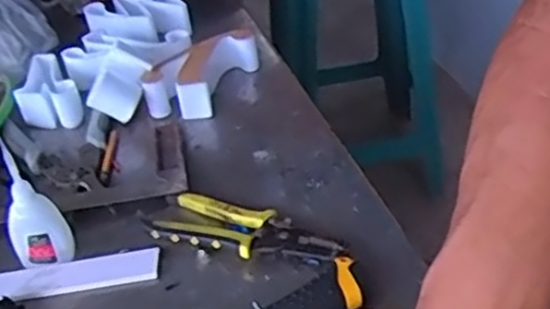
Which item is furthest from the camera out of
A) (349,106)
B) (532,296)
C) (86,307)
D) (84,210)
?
(349,106)

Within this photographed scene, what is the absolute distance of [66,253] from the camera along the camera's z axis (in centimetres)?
60.6

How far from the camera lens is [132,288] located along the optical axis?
1.910ft

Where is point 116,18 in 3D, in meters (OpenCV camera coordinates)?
(-0.182, -0.156, 0.860)

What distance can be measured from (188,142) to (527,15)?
1.351 feet

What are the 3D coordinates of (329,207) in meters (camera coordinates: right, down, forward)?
(0.047, 0.046, 0.630)

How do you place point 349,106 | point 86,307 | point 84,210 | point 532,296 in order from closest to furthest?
point 532,296, point 86,307, point 84,210, point 349,106

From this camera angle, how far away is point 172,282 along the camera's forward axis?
582 millimetres

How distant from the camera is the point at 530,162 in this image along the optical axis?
1.178ft

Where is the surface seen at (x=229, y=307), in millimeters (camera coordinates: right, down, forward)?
(-35, 116, 555)

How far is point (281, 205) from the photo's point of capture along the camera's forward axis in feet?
2.083

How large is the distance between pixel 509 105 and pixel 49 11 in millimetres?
748

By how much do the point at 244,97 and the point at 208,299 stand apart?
29.4 centimetres

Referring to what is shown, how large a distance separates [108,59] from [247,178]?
0.226m

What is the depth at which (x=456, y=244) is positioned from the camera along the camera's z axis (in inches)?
13.84

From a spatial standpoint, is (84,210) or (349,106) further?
(349,106)

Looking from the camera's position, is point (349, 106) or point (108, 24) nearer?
point (108, 24)

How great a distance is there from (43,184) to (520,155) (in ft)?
1.534

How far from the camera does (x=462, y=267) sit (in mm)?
345

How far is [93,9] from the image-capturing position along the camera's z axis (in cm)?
89.1

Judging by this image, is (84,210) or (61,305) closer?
(61,305)

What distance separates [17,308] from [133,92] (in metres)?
0.267

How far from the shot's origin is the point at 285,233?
23.40 inches
